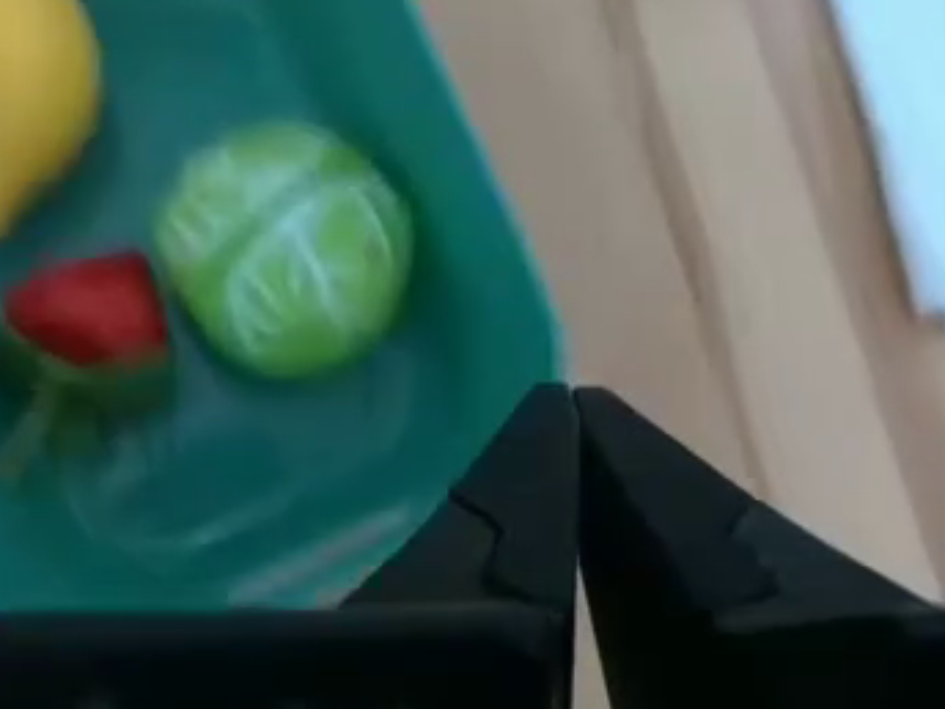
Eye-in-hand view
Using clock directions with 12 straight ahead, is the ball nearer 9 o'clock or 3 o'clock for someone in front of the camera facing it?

3 o'clock.

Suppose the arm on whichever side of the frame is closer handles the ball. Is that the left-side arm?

Yes.

